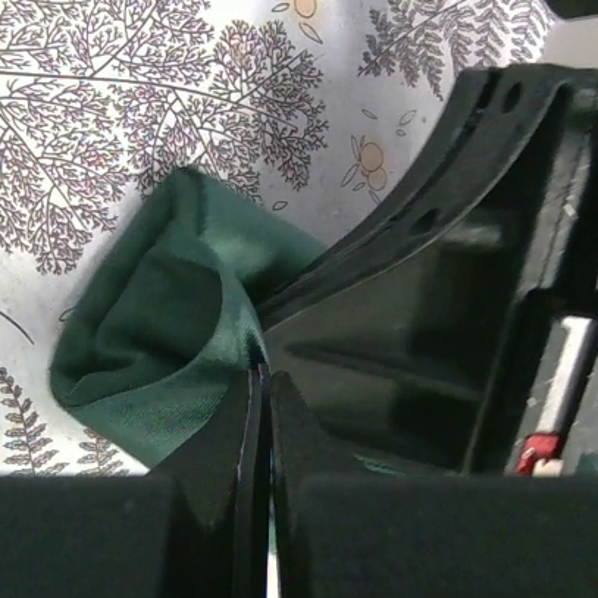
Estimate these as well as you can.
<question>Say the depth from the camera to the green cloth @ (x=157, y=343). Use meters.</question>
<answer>The green cloth @ (x=157, y=343) sits about 0.155 m away.</answer>
